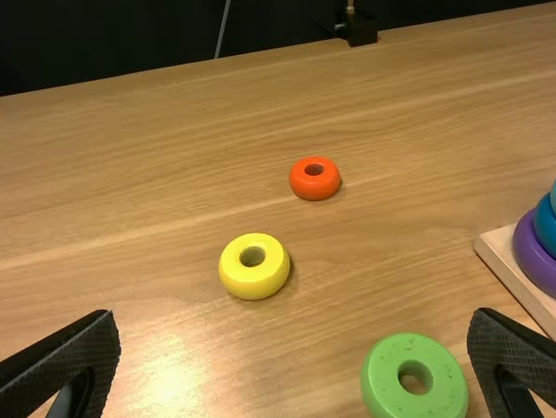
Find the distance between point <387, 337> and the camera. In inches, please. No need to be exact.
8 inches

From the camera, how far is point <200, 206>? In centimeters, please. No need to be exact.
32 centimeters

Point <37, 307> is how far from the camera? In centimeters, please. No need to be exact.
26 centimeters

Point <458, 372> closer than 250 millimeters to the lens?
yes

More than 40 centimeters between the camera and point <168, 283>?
no

